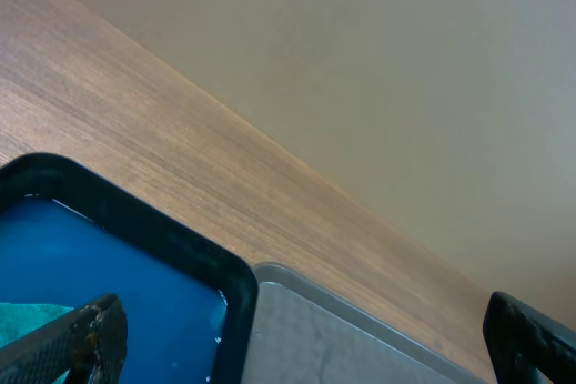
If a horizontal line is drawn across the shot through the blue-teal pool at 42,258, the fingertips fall below it.
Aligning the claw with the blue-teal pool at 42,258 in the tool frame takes 17.0 centimeters to the left and 7.2 centimeters down.
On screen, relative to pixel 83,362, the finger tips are higher.
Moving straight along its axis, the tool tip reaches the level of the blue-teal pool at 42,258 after 11.6 centimeters.
